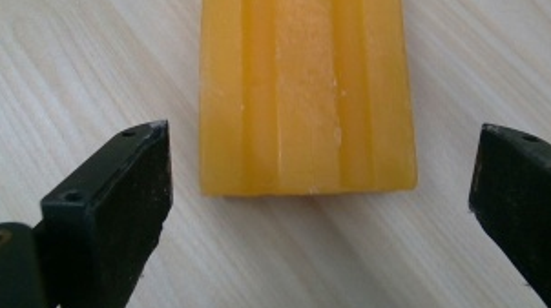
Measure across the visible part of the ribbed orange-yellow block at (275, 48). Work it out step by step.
True size ≈ 6.9 cm
Edges: (201, 48), (404, 48)
Size in the image = 404 - 201 = 203 px
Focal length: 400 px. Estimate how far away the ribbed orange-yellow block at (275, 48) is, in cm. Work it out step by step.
Distance = focal length * true size / size in the image = 400 * 6.9 / 203 = 13.6 cm
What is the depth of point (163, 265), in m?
0.151
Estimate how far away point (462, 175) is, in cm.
16.1
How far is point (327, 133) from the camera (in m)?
0.130
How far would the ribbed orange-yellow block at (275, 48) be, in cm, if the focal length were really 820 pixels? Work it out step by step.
Distance = focal length * true size / size in the image = 820 * 6.9 / 203 = 27.9 cm
